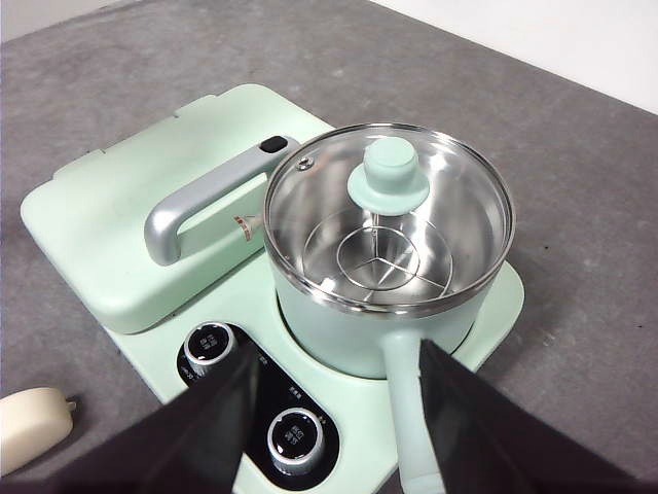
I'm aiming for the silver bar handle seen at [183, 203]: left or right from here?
Left.

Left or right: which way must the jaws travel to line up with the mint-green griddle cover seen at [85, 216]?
Left.

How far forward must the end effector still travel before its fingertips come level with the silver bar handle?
203 mm.

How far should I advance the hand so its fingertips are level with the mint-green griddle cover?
240 mm.

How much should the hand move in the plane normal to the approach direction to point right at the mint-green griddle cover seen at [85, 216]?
Left: 194 mm, down: 37 mm.

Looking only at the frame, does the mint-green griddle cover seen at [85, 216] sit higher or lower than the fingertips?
Higher.

